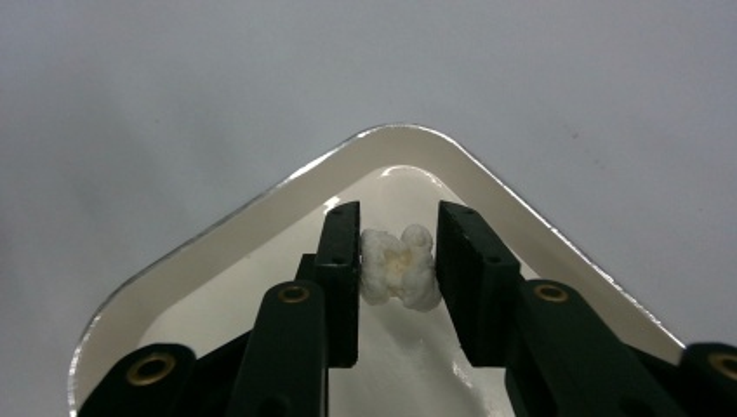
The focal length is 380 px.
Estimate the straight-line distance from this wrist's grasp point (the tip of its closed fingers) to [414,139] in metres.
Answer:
0.051

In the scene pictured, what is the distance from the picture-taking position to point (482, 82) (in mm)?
181

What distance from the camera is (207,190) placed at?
0.535 feet

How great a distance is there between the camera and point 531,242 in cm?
13.0

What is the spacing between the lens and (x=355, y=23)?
20.9 cm

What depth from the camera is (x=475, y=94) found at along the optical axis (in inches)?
6.98

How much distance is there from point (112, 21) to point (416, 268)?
0.816 ft

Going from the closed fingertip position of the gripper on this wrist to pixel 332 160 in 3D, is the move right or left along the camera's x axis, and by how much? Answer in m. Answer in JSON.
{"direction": "left", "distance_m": 0.022}

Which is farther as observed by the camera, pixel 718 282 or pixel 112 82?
pixel 112 82

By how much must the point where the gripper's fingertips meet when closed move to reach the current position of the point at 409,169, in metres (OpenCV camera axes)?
(0.008, -0.023, 0.045)

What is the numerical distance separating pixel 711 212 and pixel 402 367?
0.130 metres

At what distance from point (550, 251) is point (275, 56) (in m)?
0.164

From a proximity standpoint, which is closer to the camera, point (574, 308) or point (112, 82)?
point (574, 308)

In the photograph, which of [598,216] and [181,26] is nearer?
[598,216]

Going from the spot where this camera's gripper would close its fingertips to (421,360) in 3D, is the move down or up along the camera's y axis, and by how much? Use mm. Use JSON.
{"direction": "down", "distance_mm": 43}

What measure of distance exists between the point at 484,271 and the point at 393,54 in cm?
15.4

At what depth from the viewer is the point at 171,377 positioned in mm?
55

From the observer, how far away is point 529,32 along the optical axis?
195mm

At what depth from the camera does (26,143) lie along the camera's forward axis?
18.4cm

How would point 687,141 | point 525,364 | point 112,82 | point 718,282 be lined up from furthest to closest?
point 112,82, point 687,141, point 718,282, point 525,364

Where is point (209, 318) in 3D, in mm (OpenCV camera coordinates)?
(-57, 40, 135)

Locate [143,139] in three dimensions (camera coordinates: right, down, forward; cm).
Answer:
(-10.7, -3.3, 17.9)

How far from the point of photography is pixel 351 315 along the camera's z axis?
0.074 metres

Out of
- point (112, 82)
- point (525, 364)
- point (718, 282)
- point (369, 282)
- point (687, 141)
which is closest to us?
point (525, 364)

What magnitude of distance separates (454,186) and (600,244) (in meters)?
0.057

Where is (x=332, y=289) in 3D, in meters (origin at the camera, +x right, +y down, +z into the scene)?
(-0.007, 0.016, 0.073)

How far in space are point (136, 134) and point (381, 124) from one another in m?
0.118
